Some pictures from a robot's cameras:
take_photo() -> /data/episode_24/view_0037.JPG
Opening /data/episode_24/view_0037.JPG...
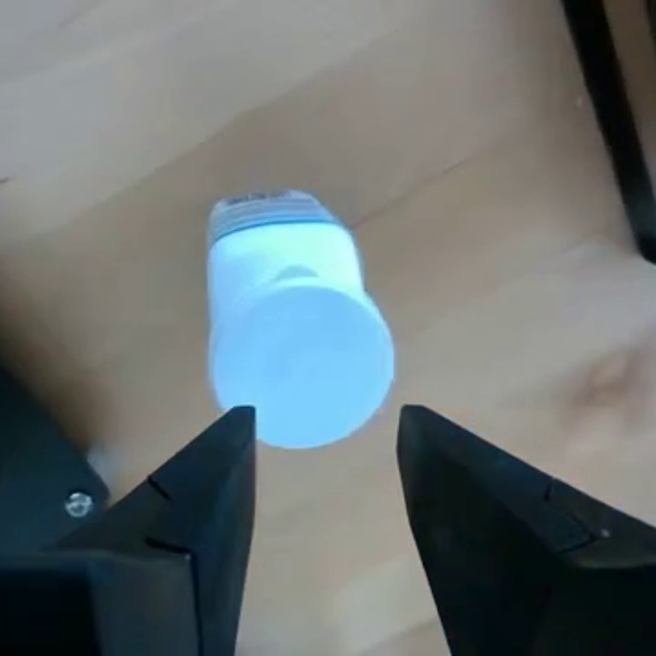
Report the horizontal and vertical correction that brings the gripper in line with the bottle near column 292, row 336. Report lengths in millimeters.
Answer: 5 to the left / 14 up
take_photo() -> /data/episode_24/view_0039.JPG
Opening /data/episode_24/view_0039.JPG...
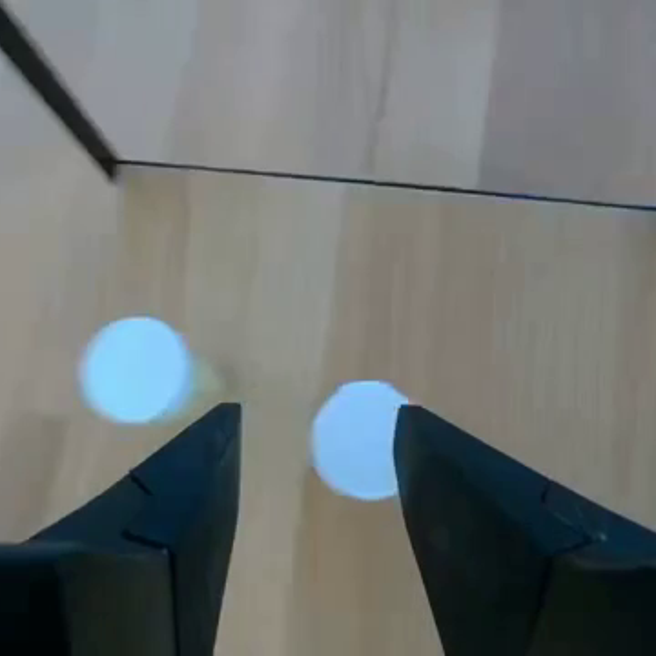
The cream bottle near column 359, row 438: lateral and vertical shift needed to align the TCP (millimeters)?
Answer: 11 to the right / 15 down
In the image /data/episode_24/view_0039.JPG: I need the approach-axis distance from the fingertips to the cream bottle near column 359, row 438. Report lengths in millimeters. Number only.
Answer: 25
